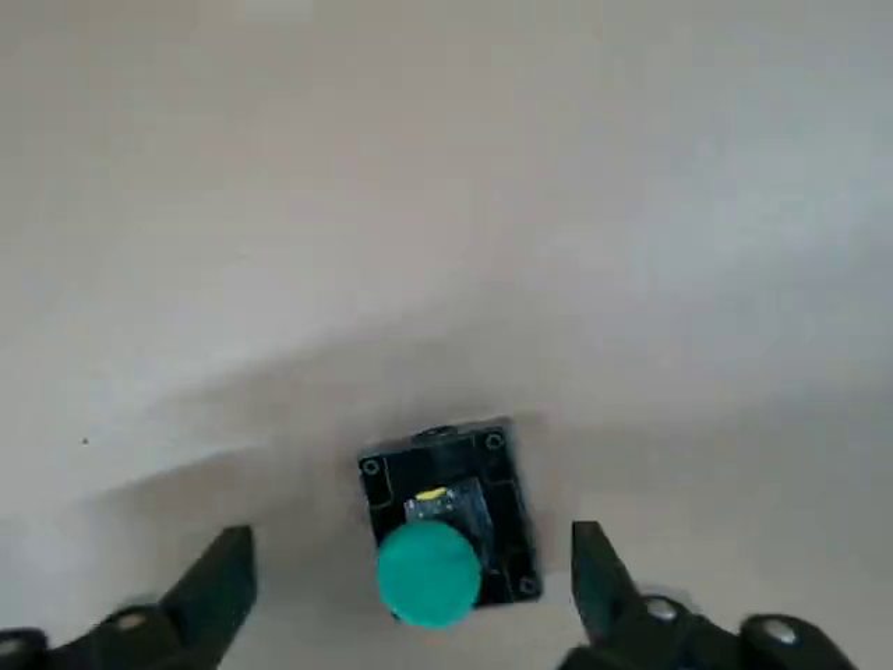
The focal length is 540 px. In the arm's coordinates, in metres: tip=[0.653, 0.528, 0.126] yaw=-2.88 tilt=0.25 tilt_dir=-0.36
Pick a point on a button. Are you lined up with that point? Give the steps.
Button: at (443, 538)
Where the gripper would land: (468, 466)
Gap right in the image ~ -0.004 m
Gap up in the image ~ -0.020 m
Image right, in the arm's axes = (cos(yaw), sin(yaw)) = (cos(-2.88), sin(-2.88)) = (-0.966, -0.259)
Image up, in the arm's axes = (-sin(yaw), cos(yaw)) = (0.259, -0.966)
Move = gap right * image right + gap up * image up = -0.004 * (-0.966, -0.259) + (-0.020) * (0.259, -0.966) = (-0.001, 0.020) m
New position = tip + move = (0.653, 0.528) + (-0.001, 0.020) = (0.652, 0.548) m
Distance to move = sqrt((-0.001)**2 + 0.020**2) = 0.02002 m
Lined up (within 0.02 m)? 0.02002 >= 0.02, so no
